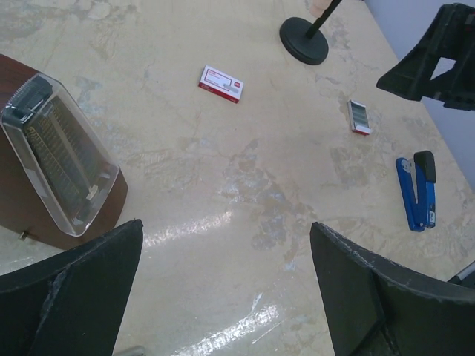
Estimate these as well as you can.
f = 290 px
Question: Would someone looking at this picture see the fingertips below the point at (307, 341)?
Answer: No.

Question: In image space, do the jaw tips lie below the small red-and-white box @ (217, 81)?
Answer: Yes.

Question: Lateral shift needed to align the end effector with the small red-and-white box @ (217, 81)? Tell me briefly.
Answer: I'd say 2.9 centimeters to the left.

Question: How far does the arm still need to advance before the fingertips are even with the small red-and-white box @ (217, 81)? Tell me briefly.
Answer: 34.1 centimeters along the approach axis.

